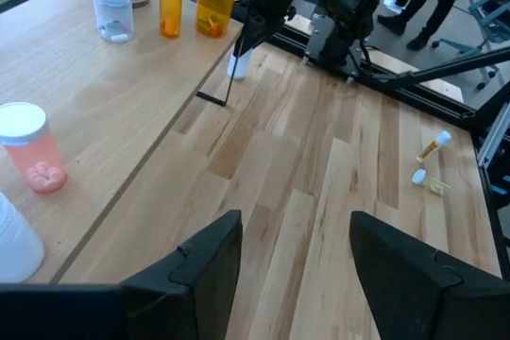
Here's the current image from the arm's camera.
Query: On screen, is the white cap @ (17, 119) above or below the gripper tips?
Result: The white cap @ (17, 119) appears above the gripper tips in the image.
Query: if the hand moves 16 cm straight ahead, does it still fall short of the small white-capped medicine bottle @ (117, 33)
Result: yes
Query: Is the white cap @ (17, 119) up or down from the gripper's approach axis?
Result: Move up.
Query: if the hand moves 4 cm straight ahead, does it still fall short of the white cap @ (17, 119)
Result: yes
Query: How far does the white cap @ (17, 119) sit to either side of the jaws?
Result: From here, 0.150 m left.
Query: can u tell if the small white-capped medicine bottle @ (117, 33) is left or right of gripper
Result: Left, no doubt.
